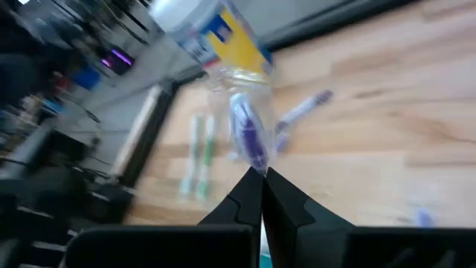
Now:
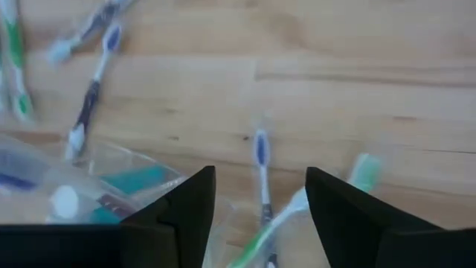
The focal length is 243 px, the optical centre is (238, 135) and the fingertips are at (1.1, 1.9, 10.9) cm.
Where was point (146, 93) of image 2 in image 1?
[303, 180]
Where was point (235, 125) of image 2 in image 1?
[390, 205]
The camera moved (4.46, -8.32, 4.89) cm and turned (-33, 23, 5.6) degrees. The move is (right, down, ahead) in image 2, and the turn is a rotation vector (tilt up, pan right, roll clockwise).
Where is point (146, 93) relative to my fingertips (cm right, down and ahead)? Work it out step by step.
Match in image 1: (303, 180)
Lens distortion: small
Without the rotation = (303, 180) rotated by (33, -23, -5.6) degrees = (199, 31)
Shift in y = 31 - 93 = -62 px
Pixels from centre = 31 - 135 = -104 px
Depth = (focal length · move down - pixels from centre · move ahead) / shift = (243 · (-8.32) - (-104) · 4.89) / (-62) = (-2021.76 - (-508.56)) / (-62) = -1513.2 / (-62) = 24.4 cm
Right of the camera = (x - centre x) · depth / focal length = (146 - 238) · 24.4 / 243 = -9.2 cm
Down from the camera = (y - centre y) · depth / focal length = (93 - 135) · 24.4 / 243 = -4.2 cm
From the fingertips = (right, down, depth) - fingertips = (-9.2, -4.2, 24.4) - (1.1, 1.9, 10.9) = (-10.3, -6.1, 13.5) cm
Would the fingertips close on that exact spot? no
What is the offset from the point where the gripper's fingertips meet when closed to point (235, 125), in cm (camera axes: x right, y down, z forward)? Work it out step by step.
Match in image 1: (390, 205)
Lens distortion: small
Without the rotation = (390, 205) rotated by (33, -23, -5.6) degrees = (275, 51)
Shift in y = 51 - 125 = -74 px
Pixels from centre = 51 - 135 = -84 px
Depth = (focal length · move down - pixels from centre · move ahead) / shift = (243 · (-8.32) - (-84) · 4.89) / (-74) = (-2021.76 - (-410.76)) / (-74) = -1611 / (-74) = 21.8 cm
Right of the camera = (x - centre x) · depth / focal length = (235 - 238) · 21.8 / 243 = -0.3 cm
Down from the camera = (y - centre y) · depth / focal length = (125 - 135) · 21.8 / 243 = -0.9 cm
From the fingertips = (right, down, depth) - fingertips = (-0.3, -0.9, 21.8) - (1.1, 1.9, 10.9) = (-1.4, -2.8, 10.9) cm
Would the fingertips close on that exact spot? no
